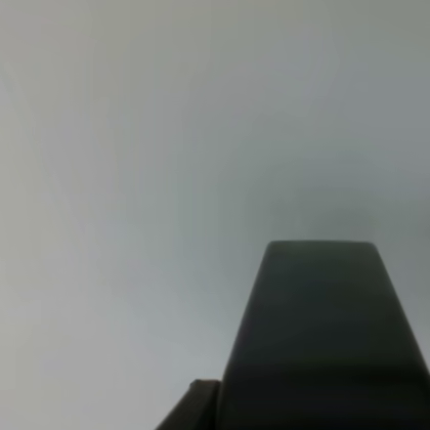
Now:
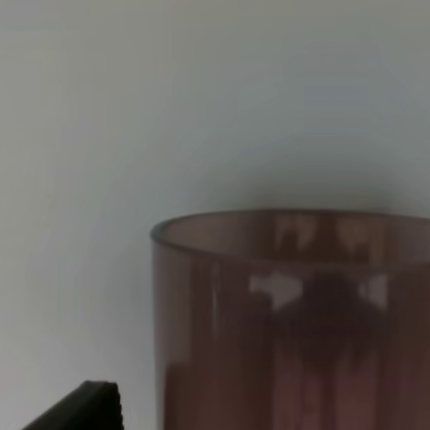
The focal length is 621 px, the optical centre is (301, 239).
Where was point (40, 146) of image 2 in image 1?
out of view
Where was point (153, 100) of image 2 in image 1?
out of view
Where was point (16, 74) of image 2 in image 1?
out of view
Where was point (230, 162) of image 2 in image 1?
out of view
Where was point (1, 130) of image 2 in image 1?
out of view
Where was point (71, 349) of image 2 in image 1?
out of view
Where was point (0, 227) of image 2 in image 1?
out of view
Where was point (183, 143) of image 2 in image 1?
out of view
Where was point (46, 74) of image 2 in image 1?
out of view
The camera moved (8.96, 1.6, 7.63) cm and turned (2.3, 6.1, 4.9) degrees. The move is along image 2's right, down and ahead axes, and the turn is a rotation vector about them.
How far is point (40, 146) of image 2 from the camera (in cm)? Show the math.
Same point in image 1: out of view, so can't triangulate
Depth by eye ~ 13.7 cm
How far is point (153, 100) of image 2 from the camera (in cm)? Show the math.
Same point in image 1: out of view, so can't triangulate
Depth by eye ~ 13.9 cm
